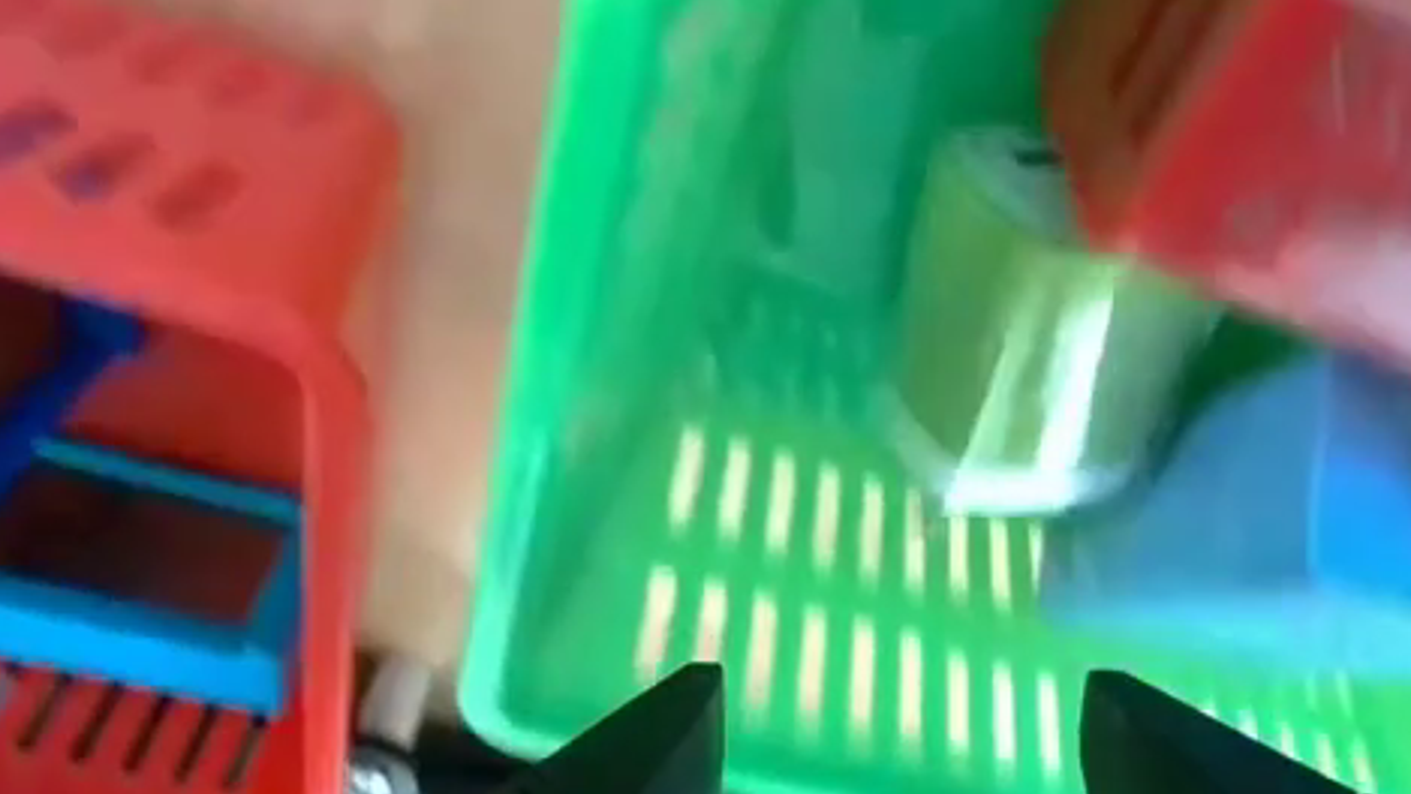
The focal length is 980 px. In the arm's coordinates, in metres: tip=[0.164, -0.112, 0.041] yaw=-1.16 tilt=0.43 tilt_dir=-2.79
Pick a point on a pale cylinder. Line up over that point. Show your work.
Pale cylinder: at (1024, 320)
Going straight down, the gripper lands at: (886, 444)
Offset right in the image: about 0.012 m
Offset up in the image: about 0.036 m
Image right, in the arm's axes = (cos(yaw), sin(yaw)) = (cos(-1.16), sin(-1.16)) = (0.399, -0.917)
Image up, in the arm's axes = (-sin(yaw), cos(yaw)) = (0.917, 0.399)
Move = offset right * image right + offset up * image up = 0.012 * (0.399, -0.917) + 0.036 * (0.917, 0.399) = (0.038, 0.003) m
New position = tip + move = (0.164, -0.112) + (0.038, 0.003) = (0.202, -0.109) m
Distance to move = sqrt(0.038^2 + 0.003^2) = 0.038 m
Lined up already (within 0.02 m)? 0.038 >= 0.02, so no
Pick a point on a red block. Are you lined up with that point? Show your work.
Red block: at (1403, 169)
Going straight down, the gripper lands at: (886, 444)
Offset right in the image: about 0.033 m
Offset up in the image: about 0.061 m
Image right, in the arm's axes = (cos(yaw), sin(yaw)) = (cos(-1.16), sin(-1.16)) = (0.399, -0.917)
Image up, in the arm's axes = (-sin(yaw), cos(yaw)) = (0.917, 0.399)
Move = offset right * image right + offset up * image up = 0.033 * (0.399, -0.917) + 0.061 * (0.917, 0.399) = (0.069, -0.006) m
New position = tip + move = (0.164, -0.112) + (0.069, -0.006) = (0.233, -0.118) m
Distance to move = sqrt(0.069^2 + (-0.006)^2) = 0.069 m
Lined up (within 0.02 m)? 0.069 >= 0.02, so no
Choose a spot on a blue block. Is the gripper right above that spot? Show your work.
Blue block: at (1373, 545)
Going straight down, the gripper lands at: (886, 444)
Offset right in the image: about 0.046 m
Offset up in the image: about 0.023 m, after correcting for the viewing angle (in raw pixels, the point is below the landing spot)
Image right, in the arm's axes = (cos(yaw), sin(yaw)) = (cos(-1.16), sin(-1.16)) = (0.399, -0.917)
Image up, in the arm's axes = (-sin(yaw), cos(yaw)) = (0.917, 0.399)
Move = offset right * image right + offset up * image up = 0.046 * (0.399, -0.917) + 0.023 * (0.917, 0.399) = (0.039, -0.033) m
New position = tip + move = (0.164, -0.112) + (0.039, -0.033) = (0.203, -0.145) m
Distance to move = sqrt(0.039^2 + (-0.033)^2) = 0.051 m
Lined up (within 0.02 m)? 0.051 >= 0.02, so no
